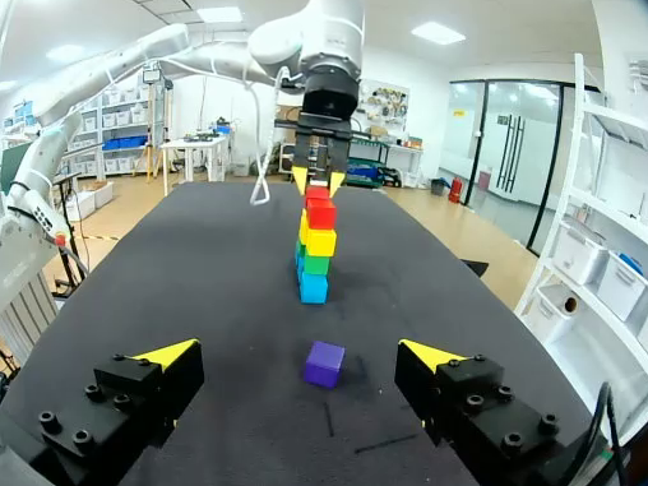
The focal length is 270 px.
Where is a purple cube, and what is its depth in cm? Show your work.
Pixel: (322, 368)
Opposite edges: (306, 360), (340, 369)
Size in pixels = √((340 - 306)² + (369 - 360)²) = 35 px
True size ≈ 3.0 cm
Depth = focal length · true size / size in pixels = 270 · 3.0 / 35 = 23.1 cm
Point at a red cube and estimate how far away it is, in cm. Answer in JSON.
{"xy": [322, 213], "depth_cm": 31.8}
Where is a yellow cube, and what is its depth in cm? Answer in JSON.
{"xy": [322, 240], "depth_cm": 32.1}
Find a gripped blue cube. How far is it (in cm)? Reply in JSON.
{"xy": [314, 287], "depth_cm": 33.5}
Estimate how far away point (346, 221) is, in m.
0.613
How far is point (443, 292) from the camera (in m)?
0.381
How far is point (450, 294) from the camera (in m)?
0.378
